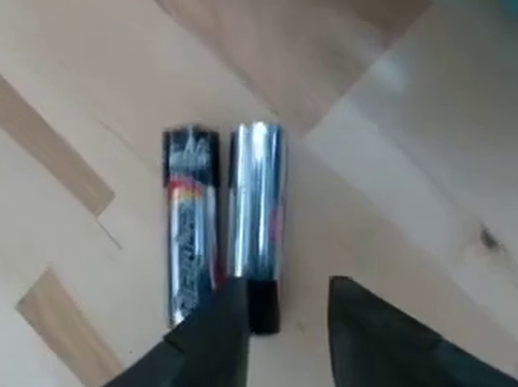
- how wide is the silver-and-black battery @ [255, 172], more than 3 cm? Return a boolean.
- false
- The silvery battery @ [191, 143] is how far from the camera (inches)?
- about 4.8 in
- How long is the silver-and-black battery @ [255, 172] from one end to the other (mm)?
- about 51 mm
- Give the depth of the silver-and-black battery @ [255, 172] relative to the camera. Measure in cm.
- about 12.2 cm
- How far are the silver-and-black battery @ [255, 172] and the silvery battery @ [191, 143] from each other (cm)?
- about 1.7 cm
